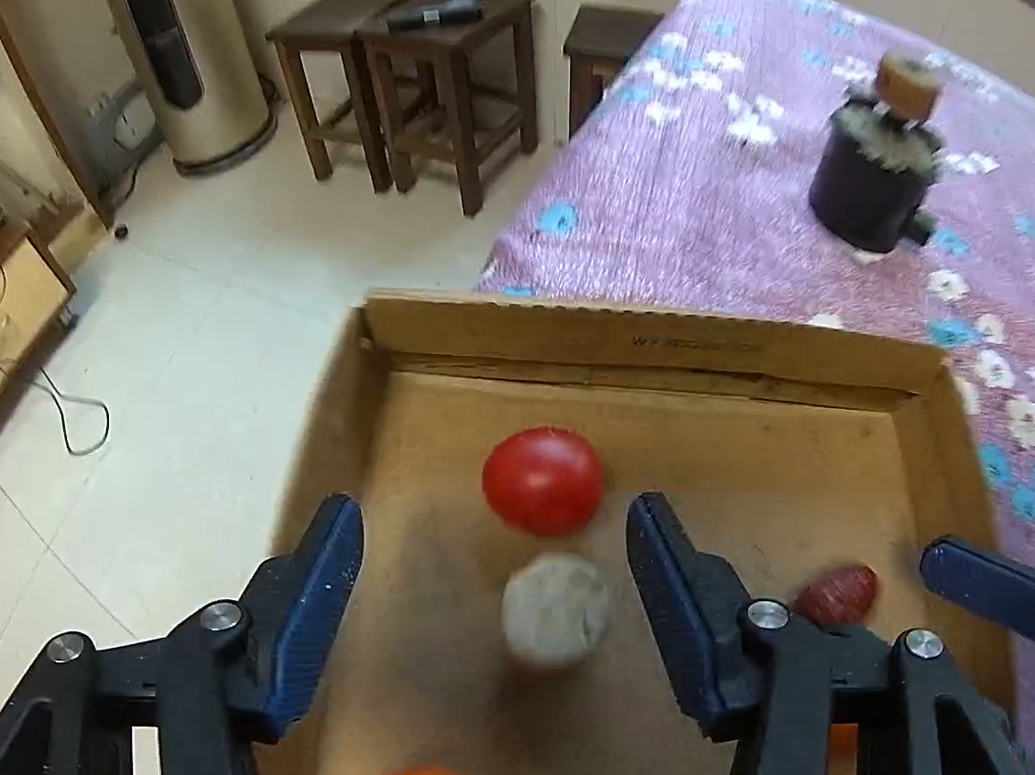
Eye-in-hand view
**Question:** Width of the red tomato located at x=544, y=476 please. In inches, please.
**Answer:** 1.3 inches

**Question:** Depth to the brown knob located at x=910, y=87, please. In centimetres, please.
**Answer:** 17.9 centimetres

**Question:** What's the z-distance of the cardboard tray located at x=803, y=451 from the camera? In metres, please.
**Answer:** 0.171 metres

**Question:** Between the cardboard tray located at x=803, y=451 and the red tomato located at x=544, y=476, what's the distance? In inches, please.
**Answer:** 3.9 inches

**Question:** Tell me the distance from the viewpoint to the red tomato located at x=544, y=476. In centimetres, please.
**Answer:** 14.2 centimetres

